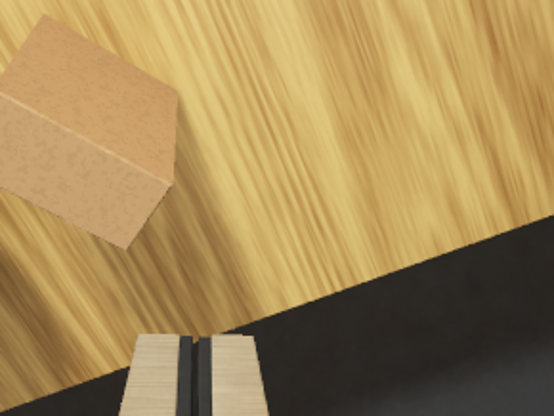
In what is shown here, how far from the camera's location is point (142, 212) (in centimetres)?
25.0

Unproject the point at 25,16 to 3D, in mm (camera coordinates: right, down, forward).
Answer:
(-106, -81, 299)

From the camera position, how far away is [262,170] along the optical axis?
34.8 cm

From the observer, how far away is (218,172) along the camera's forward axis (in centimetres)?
34.6

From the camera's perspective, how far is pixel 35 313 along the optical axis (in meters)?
0.377

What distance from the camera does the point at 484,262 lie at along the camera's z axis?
695 mm

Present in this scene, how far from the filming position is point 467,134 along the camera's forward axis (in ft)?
1.145

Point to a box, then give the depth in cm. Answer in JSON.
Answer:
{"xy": [77, 134], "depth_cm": 23.3}

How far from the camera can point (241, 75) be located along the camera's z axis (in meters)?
0.322

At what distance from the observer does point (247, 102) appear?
329 millimetres
